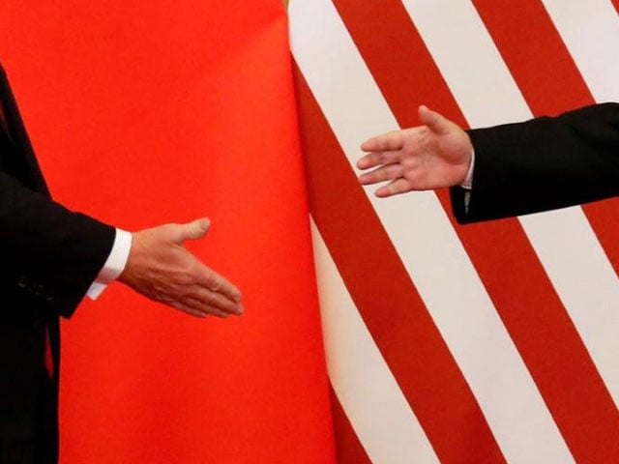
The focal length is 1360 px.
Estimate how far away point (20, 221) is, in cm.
162.5
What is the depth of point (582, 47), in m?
2.119
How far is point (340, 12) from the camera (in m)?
2.218
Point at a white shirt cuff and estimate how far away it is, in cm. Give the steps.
Position in the image: (112, 264)
Edges: (93, 299), (130, 232)
Apparent size = √((130 − 93)² + (299 − 232)²) = 77 px
Actual size ≈ 9.5 cm
Depth = focal length × actual size / apparent size = 1360 × 9.5 / 77 = 167.8 cm
